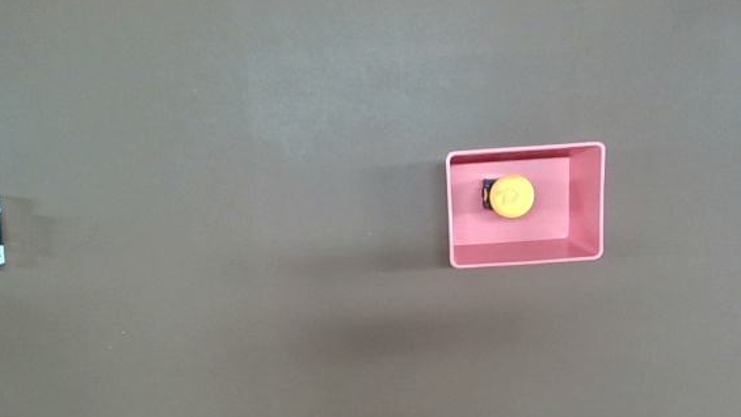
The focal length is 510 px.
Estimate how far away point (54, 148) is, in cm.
53.3
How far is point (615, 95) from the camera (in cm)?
51.2
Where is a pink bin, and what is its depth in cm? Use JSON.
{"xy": [561, 228], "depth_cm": 54.2}
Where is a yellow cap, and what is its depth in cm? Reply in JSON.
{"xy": [512, 192], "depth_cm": 45.4}
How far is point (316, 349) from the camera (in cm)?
57.6
